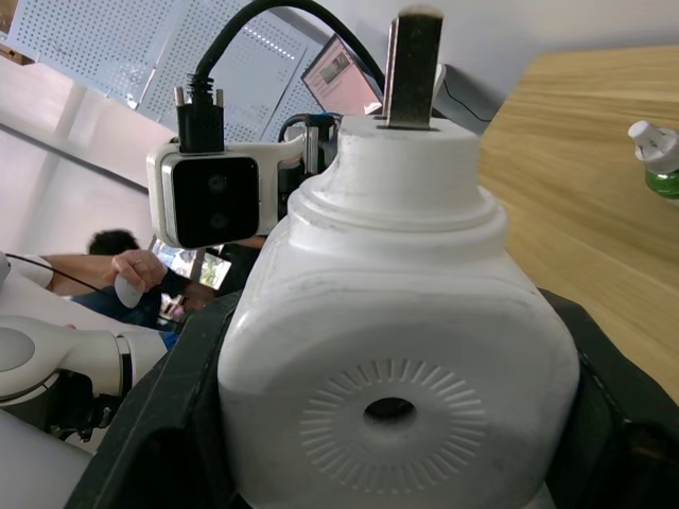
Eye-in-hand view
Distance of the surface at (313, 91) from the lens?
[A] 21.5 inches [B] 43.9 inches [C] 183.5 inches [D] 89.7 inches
B
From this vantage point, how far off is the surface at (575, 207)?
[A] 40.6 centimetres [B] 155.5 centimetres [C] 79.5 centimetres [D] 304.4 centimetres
A
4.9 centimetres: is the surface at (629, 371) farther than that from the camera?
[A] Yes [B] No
A
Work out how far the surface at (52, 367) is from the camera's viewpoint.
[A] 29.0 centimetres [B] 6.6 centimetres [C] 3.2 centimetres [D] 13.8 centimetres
A
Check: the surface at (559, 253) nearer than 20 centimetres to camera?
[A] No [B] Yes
A
